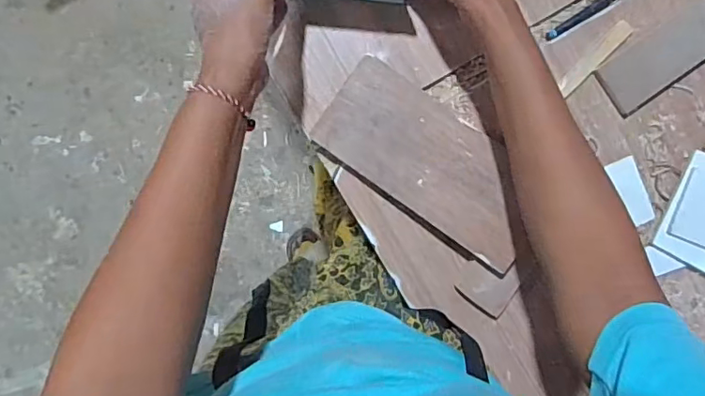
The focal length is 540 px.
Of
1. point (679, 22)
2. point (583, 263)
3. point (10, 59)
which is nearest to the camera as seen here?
point (583, 263)

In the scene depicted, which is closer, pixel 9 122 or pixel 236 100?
pixel 236 100

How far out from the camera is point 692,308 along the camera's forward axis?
51.2cm

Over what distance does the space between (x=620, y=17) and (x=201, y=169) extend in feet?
1.323

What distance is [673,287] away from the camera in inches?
20.06

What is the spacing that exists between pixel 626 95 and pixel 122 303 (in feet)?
1.462

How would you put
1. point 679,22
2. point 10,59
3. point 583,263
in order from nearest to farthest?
point 583,263
point 679,22
point 10,59

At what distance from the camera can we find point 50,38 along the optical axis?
3.940ft

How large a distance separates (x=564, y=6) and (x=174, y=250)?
0.399m

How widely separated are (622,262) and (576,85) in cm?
21.9

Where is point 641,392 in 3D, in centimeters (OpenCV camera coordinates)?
(14.5, 9.7, 26.0)

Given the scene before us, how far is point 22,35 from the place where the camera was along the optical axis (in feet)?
3.957

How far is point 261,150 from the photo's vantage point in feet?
4.062

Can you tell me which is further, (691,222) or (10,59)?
(10,59)

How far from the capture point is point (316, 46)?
19.04 inches

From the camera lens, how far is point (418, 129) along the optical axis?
467mm

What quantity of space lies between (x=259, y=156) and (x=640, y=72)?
0.896m

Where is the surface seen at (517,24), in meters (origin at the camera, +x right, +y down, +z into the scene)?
(0.114, -0.120, 0.354)

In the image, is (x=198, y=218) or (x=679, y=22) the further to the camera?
(x=679, y=22)

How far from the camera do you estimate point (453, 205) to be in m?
0.471

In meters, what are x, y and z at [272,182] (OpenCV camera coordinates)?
(-0.173, -0.039, 1.250)

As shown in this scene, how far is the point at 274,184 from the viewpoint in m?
1.250

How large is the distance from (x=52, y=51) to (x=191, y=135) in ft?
3.412
